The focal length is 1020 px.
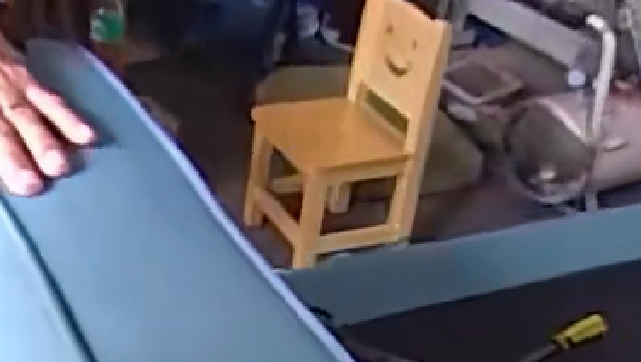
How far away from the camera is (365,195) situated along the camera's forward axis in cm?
261.5

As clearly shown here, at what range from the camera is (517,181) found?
2.663m

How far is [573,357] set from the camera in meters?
0.994

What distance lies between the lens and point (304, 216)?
2505mm

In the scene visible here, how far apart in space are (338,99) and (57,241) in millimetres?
2062

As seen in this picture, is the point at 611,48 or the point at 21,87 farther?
the point at 611,48

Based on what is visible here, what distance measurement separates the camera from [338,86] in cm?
264.3

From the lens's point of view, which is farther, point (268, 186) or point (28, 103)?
point (268, 186)

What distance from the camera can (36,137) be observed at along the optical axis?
597 mm

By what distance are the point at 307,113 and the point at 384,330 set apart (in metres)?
1.460

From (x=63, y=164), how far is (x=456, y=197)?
2.227m

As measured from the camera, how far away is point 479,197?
107.79 inches

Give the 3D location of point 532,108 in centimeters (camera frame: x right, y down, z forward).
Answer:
(51.7, -17.7, 257.7)

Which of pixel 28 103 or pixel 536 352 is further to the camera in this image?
pixel 536 352

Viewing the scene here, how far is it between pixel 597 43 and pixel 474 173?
0.484 m

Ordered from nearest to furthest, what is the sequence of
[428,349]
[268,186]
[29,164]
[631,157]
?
[29,164] < [428,349] < [268,186] < [631,157]

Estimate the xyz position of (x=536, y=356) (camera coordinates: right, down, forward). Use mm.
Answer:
(204, 167, 1000)

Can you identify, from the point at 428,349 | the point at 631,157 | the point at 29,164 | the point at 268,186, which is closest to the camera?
the point at 29,164

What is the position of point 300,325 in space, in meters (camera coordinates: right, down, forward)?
(-0.010, 0.071, 0.505)

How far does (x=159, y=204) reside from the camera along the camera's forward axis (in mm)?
572

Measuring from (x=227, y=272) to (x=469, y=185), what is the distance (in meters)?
2.250

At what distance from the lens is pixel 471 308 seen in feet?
3.406
